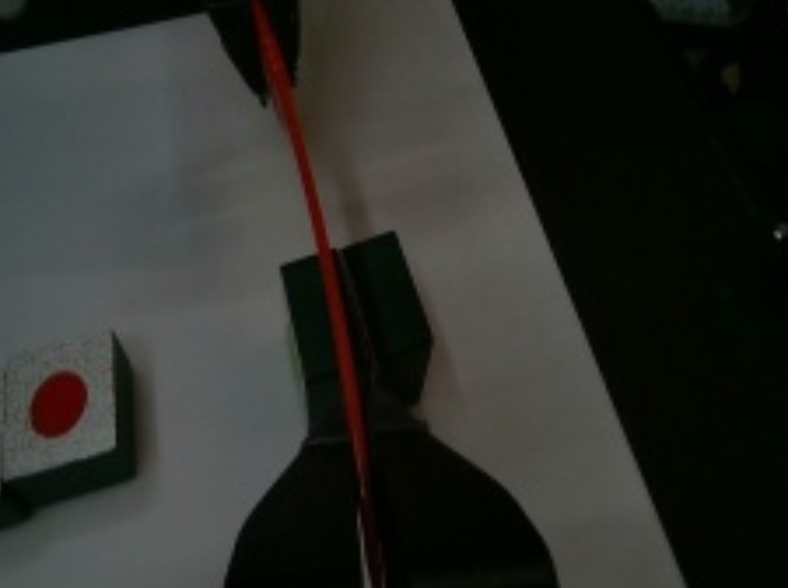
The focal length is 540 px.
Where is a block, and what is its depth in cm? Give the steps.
Pixel: (68, 407)
Endpoints: (5, 420), (131, 420)
Span in pixels = 131 − 5 = 126 px
Physical span ≈ 3.9 cm
Distance = focal length × physical span / span in pixels = 540 × 3.9 / 126 = 16.7 cm
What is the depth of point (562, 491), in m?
0.174
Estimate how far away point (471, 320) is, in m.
0.194
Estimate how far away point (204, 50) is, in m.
0.245
